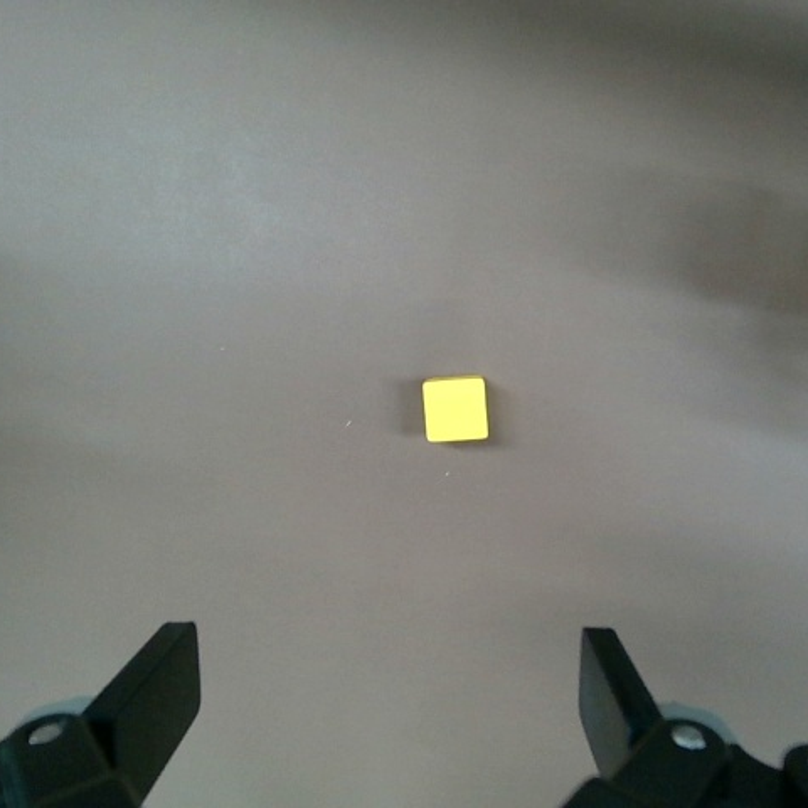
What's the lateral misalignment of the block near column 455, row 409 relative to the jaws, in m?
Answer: 0.028 m right.
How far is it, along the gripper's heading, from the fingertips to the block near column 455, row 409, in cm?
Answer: 36.6 cm.
